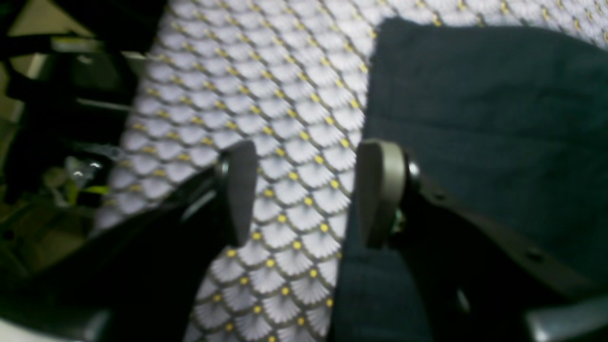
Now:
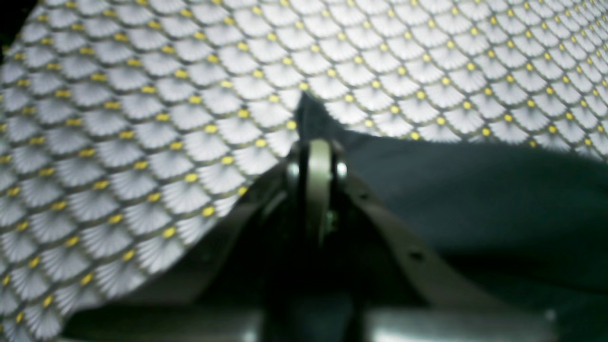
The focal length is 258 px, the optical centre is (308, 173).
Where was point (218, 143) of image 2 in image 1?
[330, 69]
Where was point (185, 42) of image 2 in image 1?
out of view
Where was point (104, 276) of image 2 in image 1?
[267, 167]
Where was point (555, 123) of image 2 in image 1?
out of view
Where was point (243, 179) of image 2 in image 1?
[353, 94]
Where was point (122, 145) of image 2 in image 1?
[261, 79]
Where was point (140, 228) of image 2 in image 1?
[285, 134]
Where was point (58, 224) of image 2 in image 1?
[231, 136]
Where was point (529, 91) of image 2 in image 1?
out of view
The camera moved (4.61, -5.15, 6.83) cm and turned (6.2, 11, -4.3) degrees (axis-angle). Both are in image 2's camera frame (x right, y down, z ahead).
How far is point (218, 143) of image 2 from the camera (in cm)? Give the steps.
In image 1: (330, 69)
Lens distortion: small
With the camera's turn undone = (330, 69) rotated by (-6.2, -11, 4.3) degrees = (287, 100)
Shift in x = 287 - 218 = 69 px
Pixels from centre = 287 - 308 = -21 px
Depth = (focal length · move right - pixels from centre · move ahead) / shift = (258 · 4.61 - (-21) · 6.83) / 69 = (1189.38 - (-143.43)) / 69 = 1332.81 / 69 = 19.3 cm
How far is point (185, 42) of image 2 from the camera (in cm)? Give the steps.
In image 1: out of view, so can't triangulate
Depth by eye ≈ 21.8 cm
